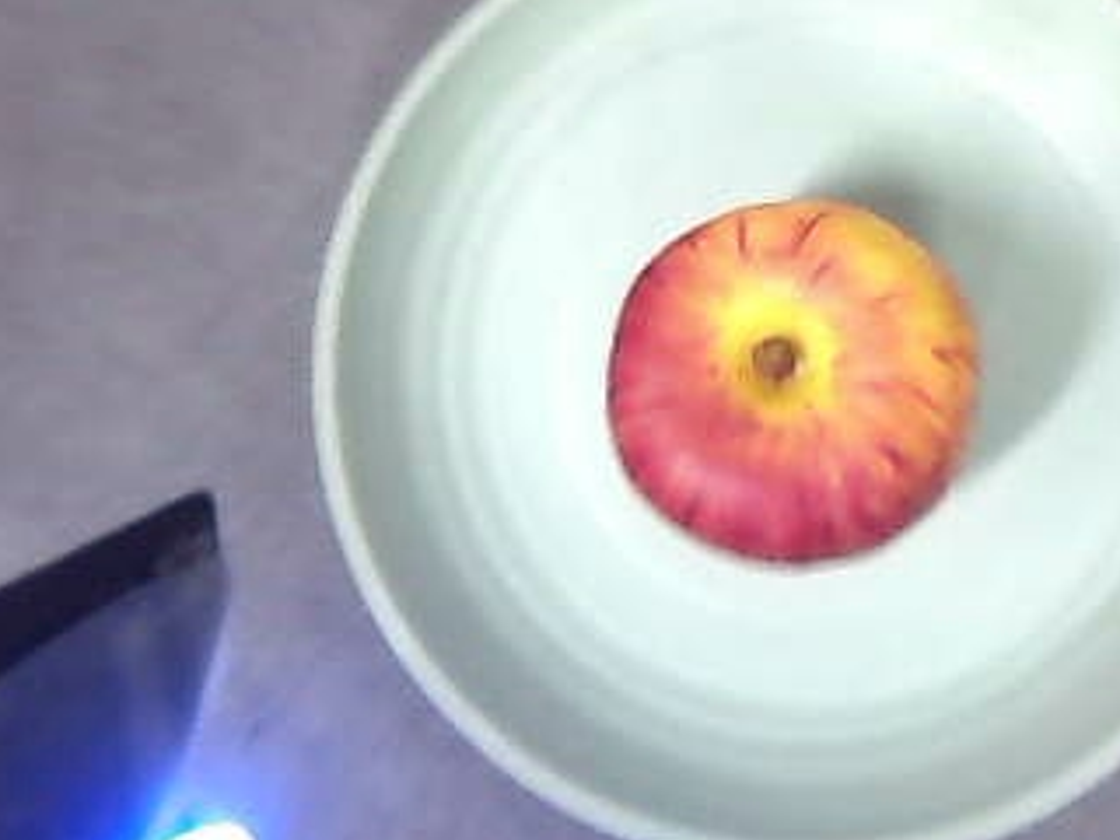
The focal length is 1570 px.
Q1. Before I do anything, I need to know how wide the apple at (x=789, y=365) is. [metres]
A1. Probably around 0.065 metres.

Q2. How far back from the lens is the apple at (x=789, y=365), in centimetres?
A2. Maybe 27.4 centimetres.

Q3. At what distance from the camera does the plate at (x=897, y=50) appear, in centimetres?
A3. Approximately 33.8 centimetres.

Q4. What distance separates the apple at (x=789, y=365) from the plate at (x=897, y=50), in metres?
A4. Roughly 0.092 metres.

